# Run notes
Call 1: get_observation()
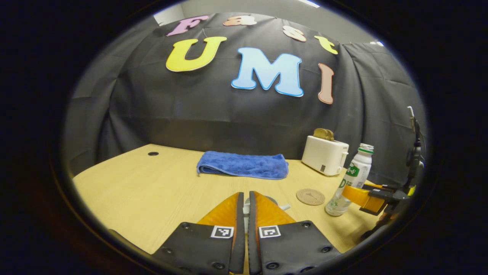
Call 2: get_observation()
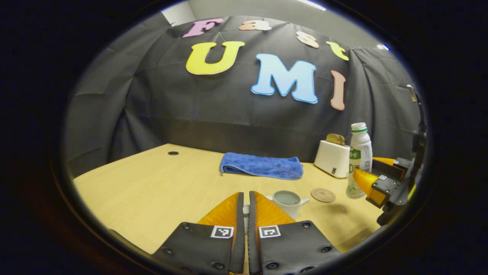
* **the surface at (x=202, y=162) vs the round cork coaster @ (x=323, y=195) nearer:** the round cork coaster @ (x=323, y=195)
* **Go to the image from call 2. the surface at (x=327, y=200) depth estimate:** 10.4 inches
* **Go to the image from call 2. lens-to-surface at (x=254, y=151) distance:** 26.6 inches
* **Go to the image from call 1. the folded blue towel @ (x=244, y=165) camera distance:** 18.0 inches
